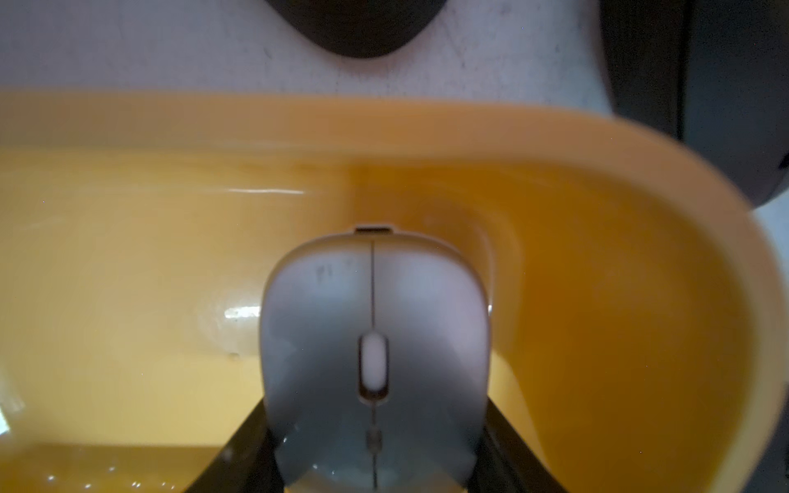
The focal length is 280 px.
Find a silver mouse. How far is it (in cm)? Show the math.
Location: (363, 337)
Endpoints: (262, 361), (489, 359)
Size in the image = √((489 - 262)² + (361 - 359)²) = 227 px
Actual size ≈ 5.4 cm
Depth = focal length · actual size / size in the image = 280 · 5.4 / 227 = 6.7 cm
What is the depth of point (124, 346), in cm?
11.3
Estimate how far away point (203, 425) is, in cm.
12.6
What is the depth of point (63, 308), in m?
0.107
